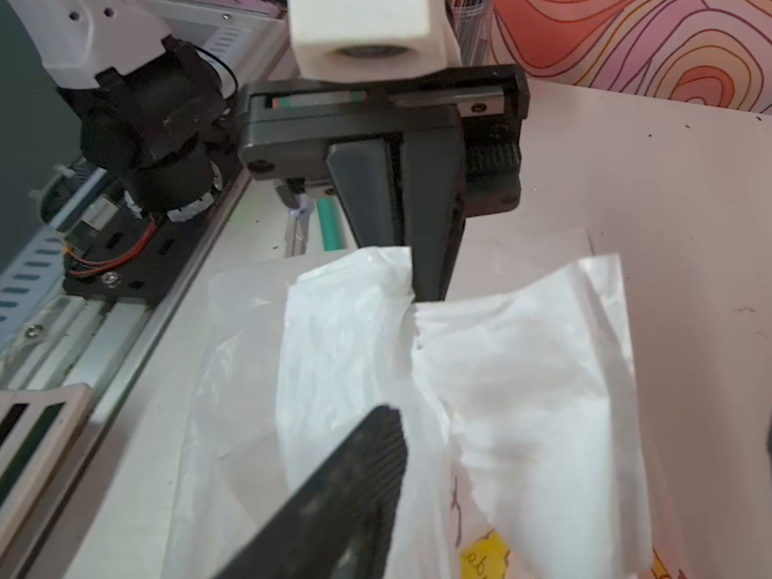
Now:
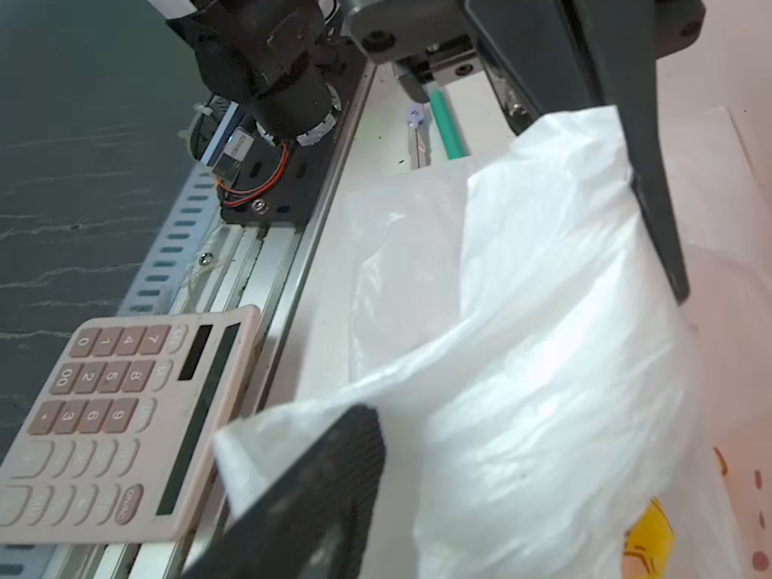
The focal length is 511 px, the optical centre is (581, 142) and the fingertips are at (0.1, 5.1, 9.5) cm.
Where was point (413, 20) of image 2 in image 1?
[290, 159]
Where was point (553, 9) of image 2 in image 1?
[384, 176]
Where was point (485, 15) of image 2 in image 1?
[337, 170]
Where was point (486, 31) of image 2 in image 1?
[336, 181]
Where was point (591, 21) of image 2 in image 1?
[409, 189]
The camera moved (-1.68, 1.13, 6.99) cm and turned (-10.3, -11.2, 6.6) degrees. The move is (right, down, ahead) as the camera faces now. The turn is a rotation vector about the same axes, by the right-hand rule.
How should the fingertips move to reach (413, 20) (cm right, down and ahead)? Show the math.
Same point in image 1: (290, 159)
Lens distortion: small, but non-square pixels can throw off triangulation
Depth: about 12.3 cm
Right of the camera: about -4.0 cm
Down from the camera: about -2.7 cm
From the fingertips = (right, down, depth) - fingertips = (-4.0, -2.7, 12.3) - (0.1, 5.1, 9.5) = (-4.1, -7.8, 2.8) cm
Would the fingertips close on that exact spot? no
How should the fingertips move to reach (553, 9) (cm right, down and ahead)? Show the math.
Same point in image 1: (384, 176)
Lens distortion: small, but non-square pixels can throw off triangulation
Depth: about 11.4 cm
Right of the camera: about -0.6 cm
Down from the camera: about -2.8 cm
From the fingertips = (right, down, depth) - fingertips = (-0.6, -2.8, 11.4) - (0.1, 5.1, 9.5) = (-0.7, -7.9, 1.9) cm
Would the fingertips close on that exact spot? no
